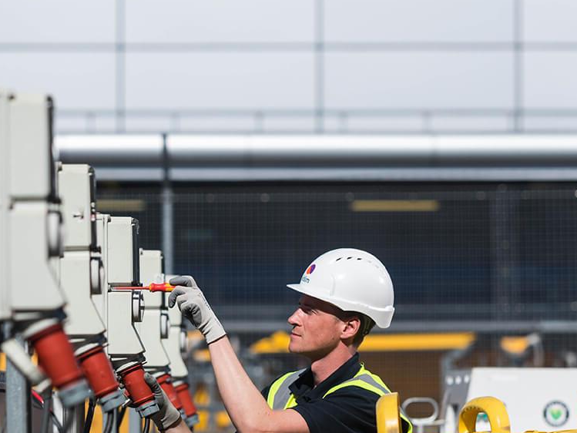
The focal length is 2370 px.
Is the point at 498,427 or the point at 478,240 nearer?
the point at 498,427

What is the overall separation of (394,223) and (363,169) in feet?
9.34

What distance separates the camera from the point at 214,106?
1279 inches

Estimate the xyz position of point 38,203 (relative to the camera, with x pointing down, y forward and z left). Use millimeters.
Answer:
(-29, 5013, 530)

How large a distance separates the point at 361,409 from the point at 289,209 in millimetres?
18188

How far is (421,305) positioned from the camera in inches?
1050

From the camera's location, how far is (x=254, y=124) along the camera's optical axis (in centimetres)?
3248

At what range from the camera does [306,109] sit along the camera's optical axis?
32.8 meters

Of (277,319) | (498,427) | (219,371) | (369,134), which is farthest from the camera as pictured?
(369,134)

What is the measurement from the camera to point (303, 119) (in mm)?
32664

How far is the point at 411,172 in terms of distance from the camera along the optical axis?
28.2 meters

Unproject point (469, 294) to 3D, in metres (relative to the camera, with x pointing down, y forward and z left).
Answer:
(0.89, 26.90, -2.06)

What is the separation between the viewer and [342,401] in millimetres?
7805

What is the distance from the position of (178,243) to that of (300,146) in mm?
4485

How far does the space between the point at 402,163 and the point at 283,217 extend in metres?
4.46

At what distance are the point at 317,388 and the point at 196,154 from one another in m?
21.1

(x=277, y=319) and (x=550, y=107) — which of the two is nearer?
(x=277, y=319)

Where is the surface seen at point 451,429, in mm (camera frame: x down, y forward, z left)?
(1438, 15990, -1103)

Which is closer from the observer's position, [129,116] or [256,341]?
[256,341]

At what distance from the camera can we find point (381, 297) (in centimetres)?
856

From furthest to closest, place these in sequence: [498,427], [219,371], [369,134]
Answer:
[369,134] → [498,427] → [219,371]

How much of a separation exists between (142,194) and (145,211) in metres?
0.53

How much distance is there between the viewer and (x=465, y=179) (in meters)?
27.6
